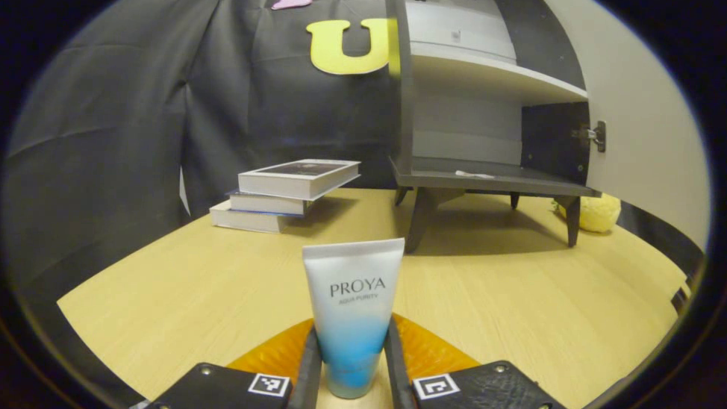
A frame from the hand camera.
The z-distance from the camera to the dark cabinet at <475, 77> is 34.3 cm.
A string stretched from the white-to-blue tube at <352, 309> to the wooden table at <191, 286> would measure 27.0 cm.
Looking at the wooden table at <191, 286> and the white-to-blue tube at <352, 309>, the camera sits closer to the white-to-blue tube.
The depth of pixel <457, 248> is 38.6 cm.
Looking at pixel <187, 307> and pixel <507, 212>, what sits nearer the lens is pixel <187, 307>.
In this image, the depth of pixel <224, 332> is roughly 17.7 cm.
